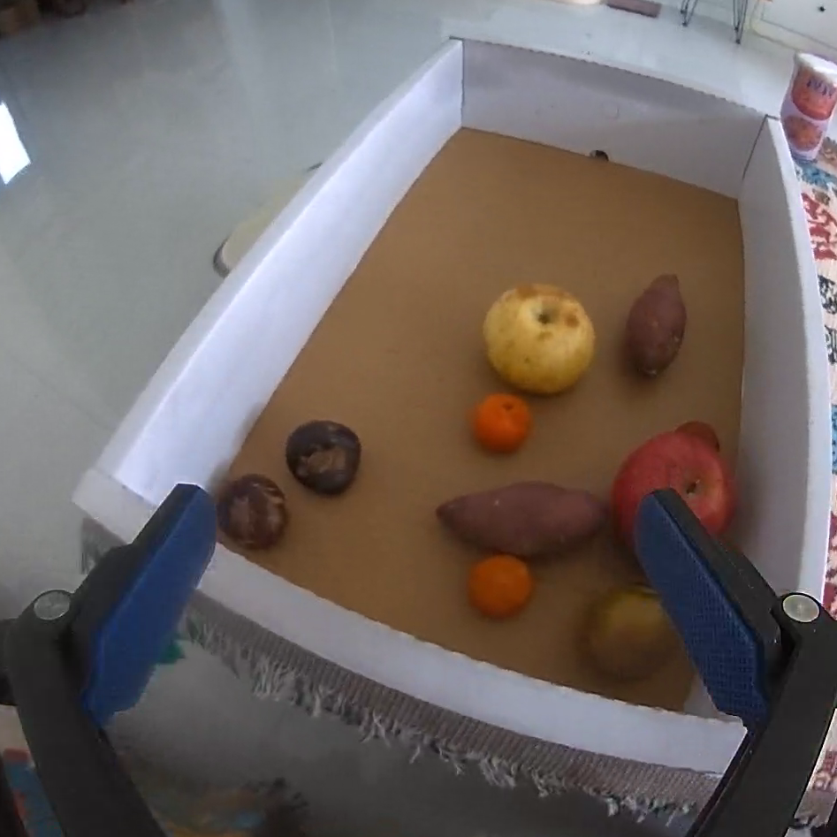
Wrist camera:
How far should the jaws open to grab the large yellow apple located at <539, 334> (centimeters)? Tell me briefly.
Probably around 6.4 cm.

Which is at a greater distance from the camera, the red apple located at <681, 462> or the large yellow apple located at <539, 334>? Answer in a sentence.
The large yellow apple is deeper.

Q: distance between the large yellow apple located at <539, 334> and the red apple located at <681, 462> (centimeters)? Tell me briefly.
Somewhere around 10.7 cm.

